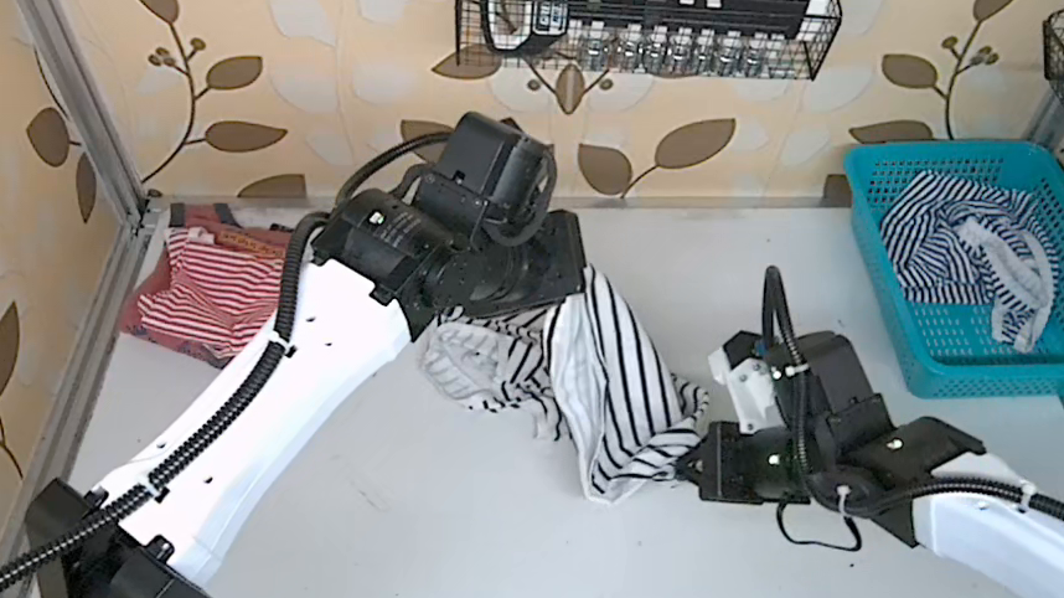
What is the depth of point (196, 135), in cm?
118.5
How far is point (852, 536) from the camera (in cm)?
71.0
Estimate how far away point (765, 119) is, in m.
1.162
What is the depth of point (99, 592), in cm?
48.7
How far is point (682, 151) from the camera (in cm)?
120.7
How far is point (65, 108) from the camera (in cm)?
111.0
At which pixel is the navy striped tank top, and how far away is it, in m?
(949, 241), 1.138 m
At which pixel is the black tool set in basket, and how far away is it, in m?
(635, 8), 0.851 m
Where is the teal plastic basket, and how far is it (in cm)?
(1000, 274), 109.4 cm
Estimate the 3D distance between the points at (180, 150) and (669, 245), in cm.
65.9
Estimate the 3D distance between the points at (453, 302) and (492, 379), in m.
0.496
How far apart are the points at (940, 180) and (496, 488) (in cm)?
69.0
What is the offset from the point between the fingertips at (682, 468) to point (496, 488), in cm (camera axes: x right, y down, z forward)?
-17.7, 4.2, 10.9
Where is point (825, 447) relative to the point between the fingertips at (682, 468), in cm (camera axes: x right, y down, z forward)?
6.6, -5.3, -20.0
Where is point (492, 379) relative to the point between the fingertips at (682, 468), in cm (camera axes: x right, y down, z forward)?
-18.2, -6.9, 16.9
